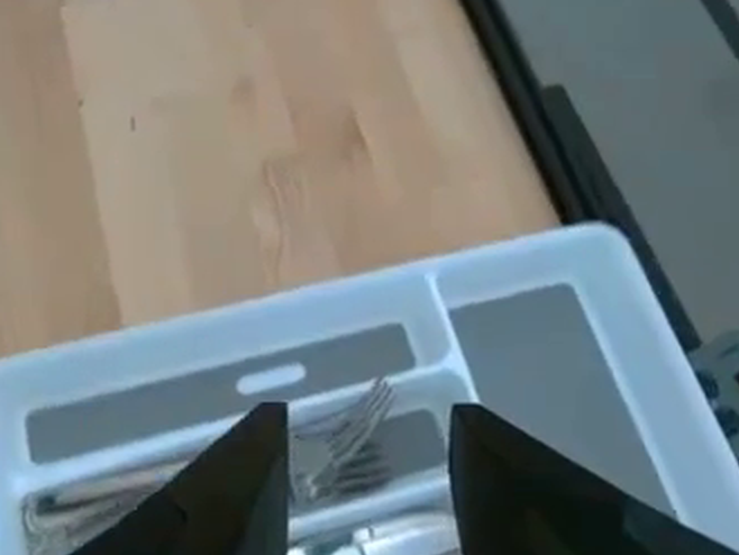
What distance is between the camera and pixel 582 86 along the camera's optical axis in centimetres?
171.9

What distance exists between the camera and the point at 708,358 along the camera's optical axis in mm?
754

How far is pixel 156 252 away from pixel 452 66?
26.2cm

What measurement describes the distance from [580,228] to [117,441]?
30.0 cm

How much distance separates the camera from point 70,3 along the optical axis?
1.731ft

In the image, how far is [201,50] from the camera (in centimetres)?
52.7

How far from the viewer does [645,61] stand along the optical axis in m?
1.780

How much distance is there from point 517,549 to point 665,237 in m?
1.616

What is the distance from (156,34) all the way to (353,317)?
0.869 ft

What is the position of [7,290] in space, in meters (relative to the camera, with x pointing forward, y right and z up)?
(0.428, -0.224, -0.008)

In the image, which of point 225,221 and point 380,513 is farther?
point 225,221

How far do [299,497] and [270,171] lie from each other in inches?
8.65

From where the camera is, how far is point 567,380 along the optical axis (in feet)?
1.496

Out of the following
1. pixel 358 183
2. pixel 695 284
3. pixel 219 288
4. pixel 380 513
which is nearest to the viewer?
pixel 380 513

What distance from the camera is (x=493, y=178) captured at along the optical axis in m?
0.516

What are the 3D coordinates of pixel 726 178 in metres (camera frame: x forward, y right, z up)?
(1.668, 0.775, 0.215)

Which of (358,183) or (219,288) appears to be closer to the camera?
(219,288)

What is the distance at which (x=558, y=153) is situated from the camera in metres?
0.515

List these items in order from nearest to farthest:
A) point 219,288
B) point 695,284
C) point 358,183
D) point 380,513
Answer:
point 380,513 → point 219,288 → point 358,183 → point 695,284

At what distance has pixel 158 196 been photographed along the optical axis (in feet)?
1.546

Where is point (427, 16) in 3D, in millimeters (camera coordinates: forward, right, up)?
(571, 43, 200)

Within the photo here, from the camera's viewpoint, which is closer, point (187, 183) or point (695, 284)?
point (187, 183)

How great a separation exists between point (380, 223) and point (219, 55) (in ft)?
0.580
